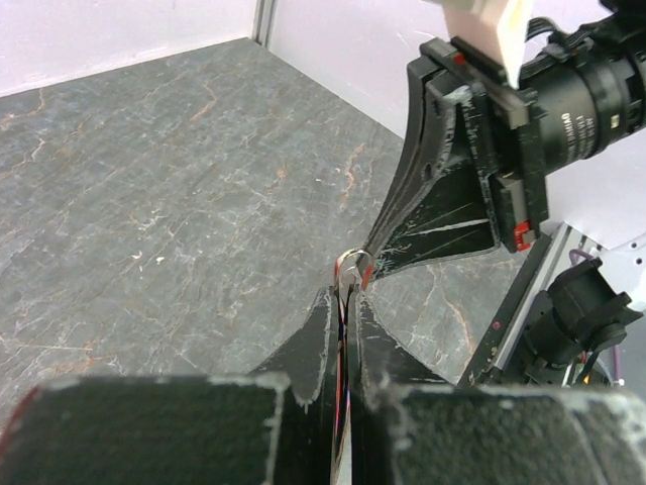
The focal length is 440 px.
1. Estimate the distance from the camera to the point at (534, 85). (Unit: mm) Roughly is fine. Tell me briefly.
Somewhere near 193 mm.
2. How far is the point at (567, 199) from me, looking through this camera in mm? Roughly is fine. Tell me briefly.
The depth is 737 mm.
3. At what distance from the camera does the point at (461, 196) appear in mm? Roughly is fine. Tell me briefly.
It's roughly 225 mm from the lens.
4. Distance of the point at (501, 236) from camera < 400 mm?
Yes
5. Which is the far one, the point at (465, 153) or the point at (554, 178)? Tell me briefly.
I'd go with the point at (554, 178).
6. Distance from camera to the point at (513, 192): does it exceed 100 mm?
Yes
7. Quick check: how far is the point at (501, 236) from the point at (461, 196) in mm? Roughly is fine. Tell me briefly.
Straight line: 32 mm.
